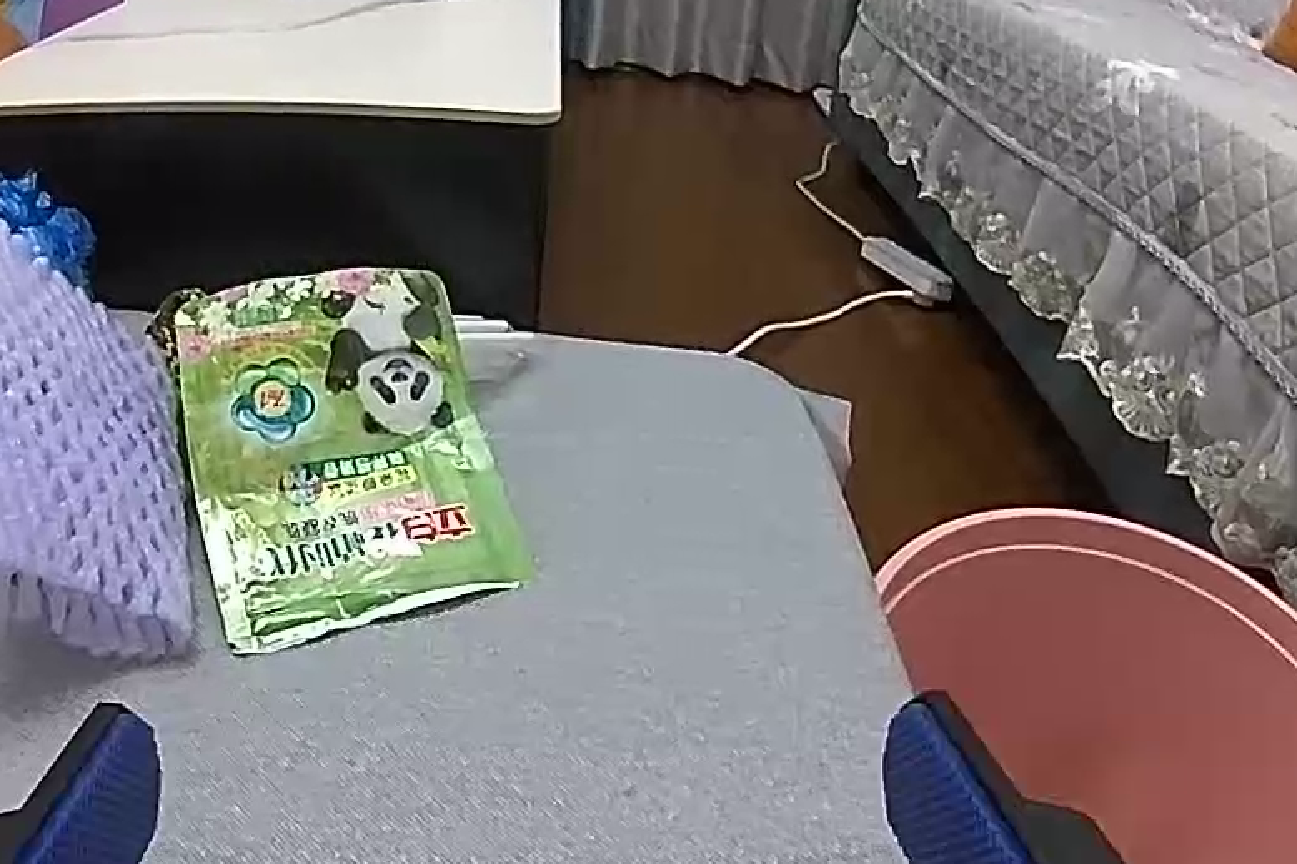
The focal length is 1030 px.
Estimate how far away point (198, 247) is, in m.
0.42
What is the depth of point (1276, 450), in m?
0.56
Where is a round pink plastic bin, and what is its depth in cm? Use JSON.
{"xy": [1156, 706], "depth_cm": 40.9}
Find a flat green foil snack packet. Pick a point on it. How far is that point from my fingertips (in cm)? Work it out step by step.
Where the fingertips would meet: pixel (529, 731), depth ≈ 12.9 cm
Flat green foil snack packet: pixel (348, 456), depth ≈ 32.6 cm
Ahead = object depth − fingertip depth = 32.6 − 12.9 = 19.7 cm
Right of the fingertips ≈ -5.7 cm
Down from the fingertips ≈ -3.4 cm
Total distance = √(ahead² + right² + down²) = √(19.7² + (-5.7)² + (-3.4)²) = 20.8 cm
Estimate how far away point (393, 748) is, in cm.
25.4
